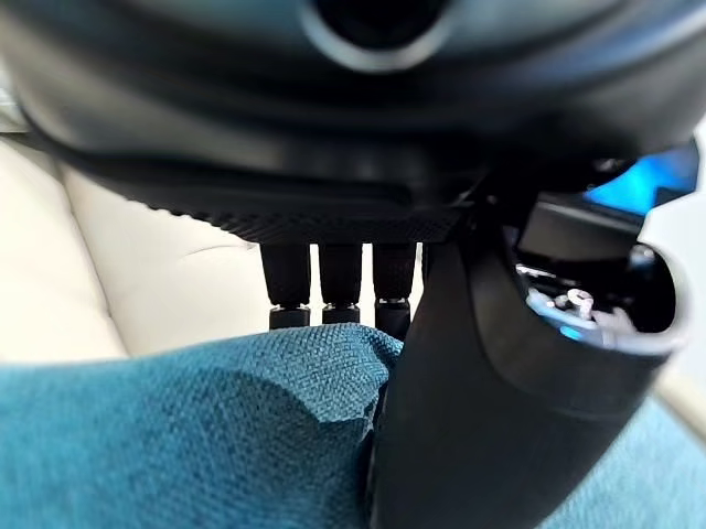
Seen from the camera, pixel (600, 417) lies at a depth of 0.06 metres.
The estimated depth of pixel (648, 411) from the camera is 0.12 metres.
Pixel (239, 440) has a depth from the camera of 0.07 metres.
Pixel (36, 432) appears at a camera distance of 0.07 metres.
